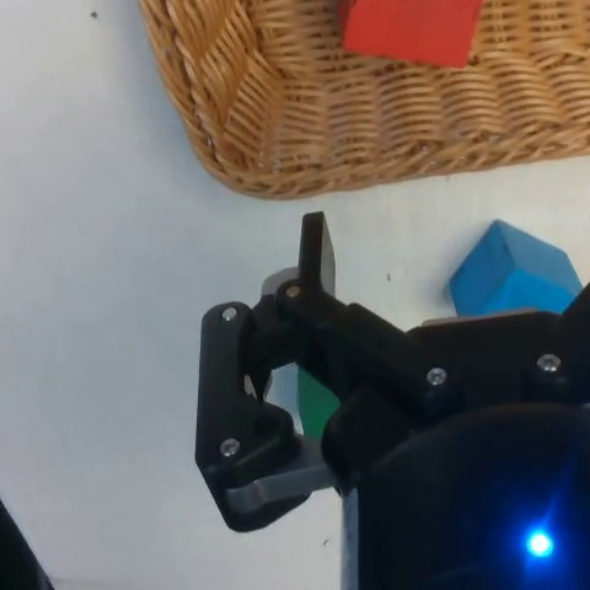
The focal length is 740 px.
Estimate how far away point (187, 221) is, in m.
0.406
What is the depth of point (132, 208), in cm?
40.0
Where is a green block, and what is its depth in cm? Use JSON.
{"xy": [315, 401], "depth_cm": 43.0}
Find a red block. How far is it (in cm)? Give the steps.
Position in the image: (409, 28)
Edges: (343, 33), (475, 33)
Apparent size = 475 - 343 = 132 px
Physical size: about 5.0 cm
Distance from the camera = focal length * physical size / apparent size = 740 * 5.0 / 132 = 28.0 cm
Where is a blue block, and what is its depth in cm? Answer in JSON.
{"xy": [513, 272], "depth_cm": 37.7}
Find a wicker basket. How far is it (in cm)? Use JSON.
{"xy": [327, 124], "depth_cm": 34.3}
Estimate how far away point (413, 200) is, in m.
0.405
